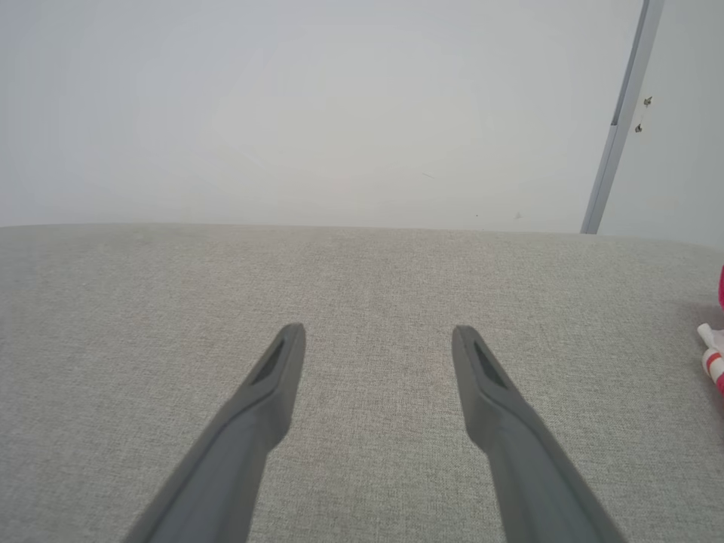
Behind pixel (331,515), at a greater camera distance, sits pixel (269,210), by 0.454 m.
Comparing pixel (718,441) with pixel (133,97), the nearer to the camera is pixel (718,441).
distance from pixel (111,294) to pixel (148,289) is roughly 0.031 m
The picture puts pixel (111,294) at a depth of 0.319 m.
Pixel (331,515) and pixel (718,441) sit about 0.201 m from each other.
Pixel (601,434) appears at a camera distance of 0.191 m.
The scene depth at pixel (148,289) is 0.321 m.
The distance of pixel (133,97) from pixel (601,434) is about 0.687 m.
